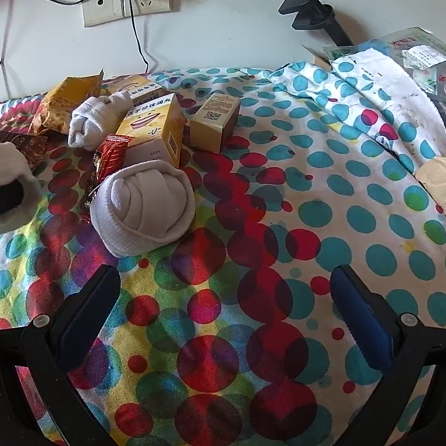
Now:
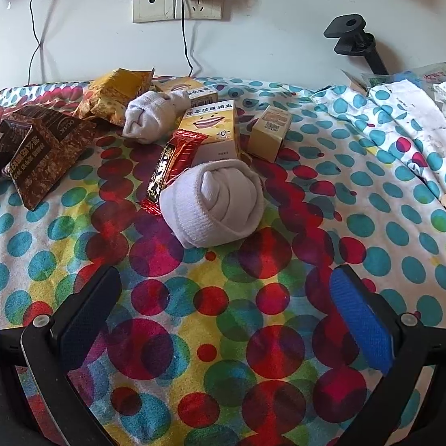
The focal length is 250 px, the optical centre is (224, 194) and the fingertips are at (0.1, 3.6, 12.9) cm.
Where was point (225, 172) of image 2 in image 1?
[140, 177]
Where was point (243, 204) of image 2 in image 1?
[163, 208]
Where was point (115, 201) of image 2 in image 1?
[61, 214]
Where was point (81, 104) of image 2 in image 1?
[34, 119]
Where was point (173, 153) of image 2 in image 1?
[100, 161]
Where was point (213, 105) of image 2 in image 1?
[152, 101]
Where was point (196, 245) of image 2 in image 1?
[123, 254]
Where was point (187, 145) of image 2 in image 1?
[113, 151]
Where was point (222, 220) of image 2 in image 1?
[138, 228]
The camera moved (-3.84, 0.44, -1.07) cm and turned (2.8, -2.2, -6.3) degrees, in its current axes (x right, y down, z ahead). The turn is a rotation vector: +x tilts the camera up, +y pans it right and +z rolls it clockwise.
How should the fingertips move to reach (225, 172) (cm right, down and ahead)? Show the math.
In image 1: (140, 177)
Lens distortion: small
Corrected for the turn = (140, 177) rotated by (-2.8, 2.2, 6.3) degrees = (152, 181)
Shift in x = 152 - 225 = -73 px
Pixels from centre = 152 - 224 = -72 px
Depth = (focal length * move right - pixels from centre * move ahead) / shift = (250 * (-3.84) - (-72) * (-1.07)) / (-73) = (-960 - 77.04) / (-73) = -1037.04 / (-73) = 14.2 cm
Right of the camera = (x - centre x) * depth / focal length = (225 - 224) * 14.2 / 250 = 0.1 cm
Down from the camera = (y - centre y) * depth / focal length = (172 - 194) * 14.2 / 250 = -1.2 cm
Offset = (right, down, depth) - fingertips = (0.1, -1.2, 14.2) - (0.1, 3.6, 12.9) = (0.0, -4.8, 1.3) cm
Is that point where the fingertips would close? no
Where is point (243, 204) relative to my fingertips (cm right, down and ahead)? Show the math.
In image 1: (163, 208)
Lens distortion: small
Corrected for the turn = (163, 208) rotated by (-2.8, 2.2, 6.3) degrees = (171, 214)
Shift in x = 171 - 243 = -72 px
Pixels from centre = 171 - 224 = -53 px
Depth = (focal length * move right - pixels from centre * move ahead) / shift = (250 * (-3.84) - (-53) * (-1.07)) / (-72) = (-960 - 56.71) / (-72) = -1016.71 / (-72) = 14.1 cm
Right of the camera = (x - centre x) * depth / focal length = (243 - 224) * 14.1 / 250 = 1.1 cm
Down from the camera = (y - centre y) * depth / focal length = (204 - 194) * 14.1 / 250 = 0.6 cm
Offset = (right, down, depth) - fingertips = (1.1, 0.6, 14.1) - (0.1, 3.6, 12.9) = (1.0, -3.0, 1.2) cm
Is that point where the fingertips would close? no
